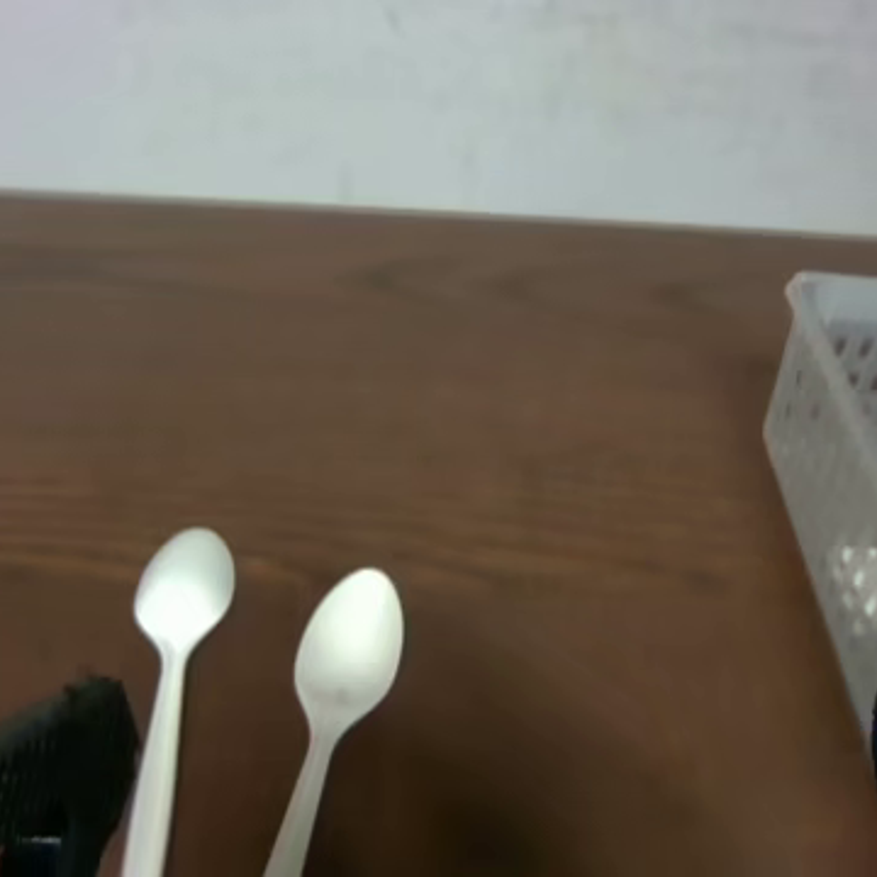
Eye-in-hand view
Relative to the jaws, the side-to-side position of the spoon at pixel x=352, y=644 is 5.3 cm to the left.
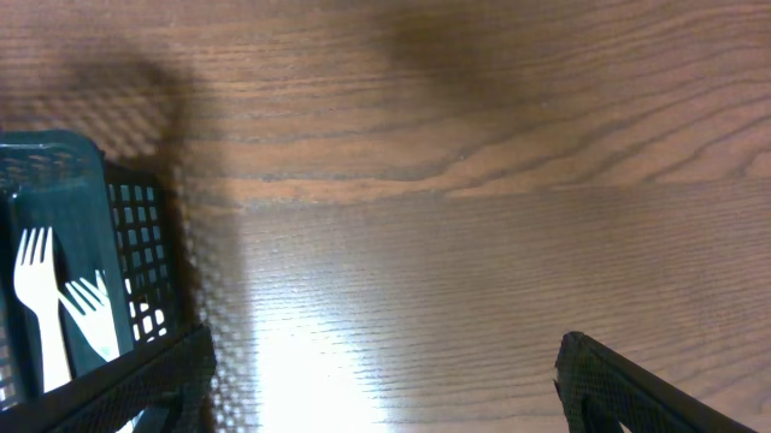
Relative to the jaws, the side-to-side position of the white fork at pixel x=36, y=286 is 22.5 cm to the left.
